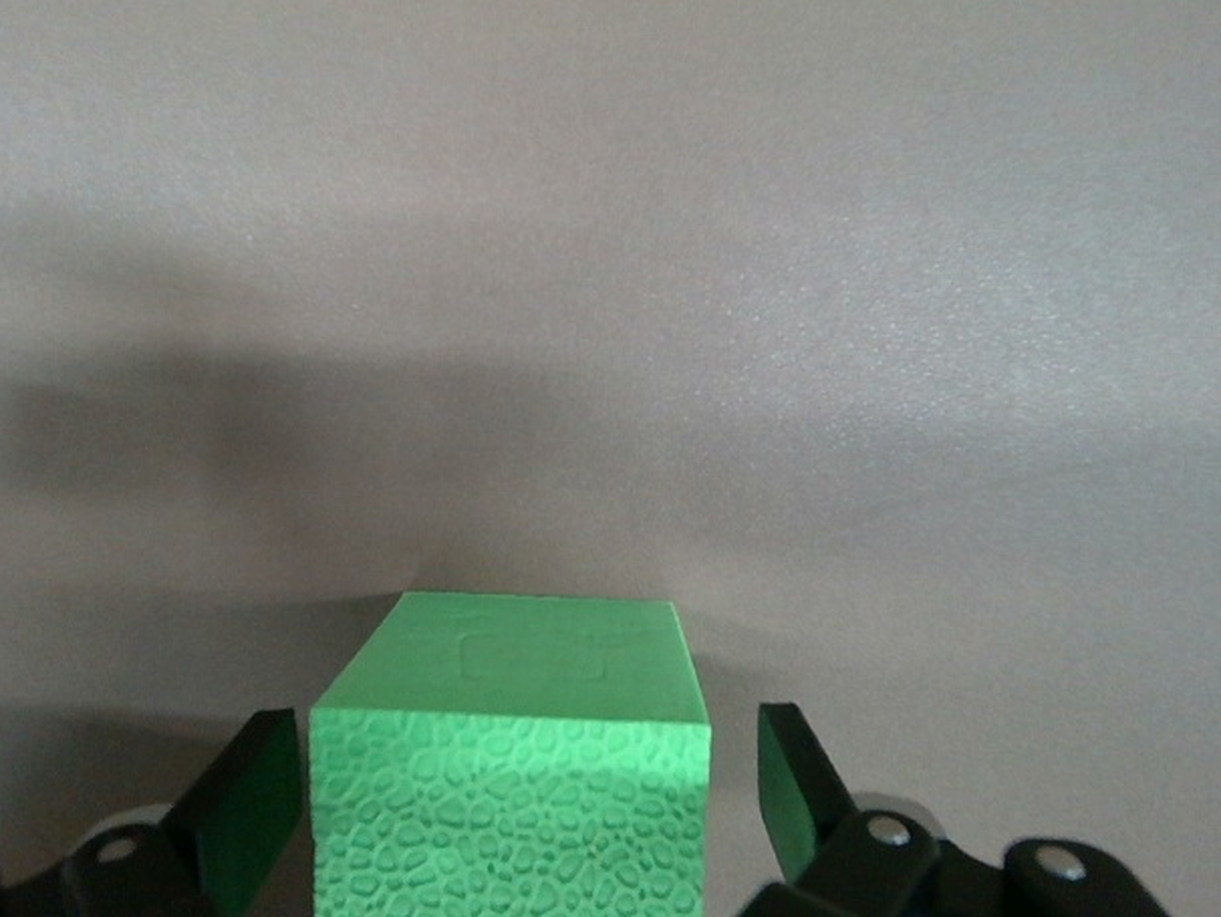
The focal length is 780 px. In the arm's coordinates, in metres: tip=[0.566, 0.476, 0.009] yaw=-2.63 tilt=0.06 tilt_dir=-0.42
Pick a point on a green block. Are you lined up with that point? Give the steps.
Green block: pixel (510, 744)
Going straight down, the gripper lands at: (529, 720)
Error right in the picture ≈ 0.002 m
Error up in the picture ≈ 0.018 m (as if seen from straight overhead; perspective puts the point's pixel below the landing spot)
Picture right, in the arm's axes = (cos(yaw), sin(yaw)) = (cos(-2.63), sin(-2.63)) = (-0.872, -0.490)
Picture up, in the arm's axes = (-sin(yaw), cos(yaw)) = (0.490, -0.872)
Move = error right * picture right + error up * picture up = 0.002 * (-0.872, -0.490) + 0.018 * (0.490, -0.872) = (0.007, -0.017) m
New position = tip + move = (0.566, 0.476) + (0.007, -0.017) = (0.573, 0.459) m
Distance to move = sqrt(0.007^2 + (-0.017)^2) = 0.018 m
Lined up (within 0.02 m)? 0.018 < 0.02, so yes
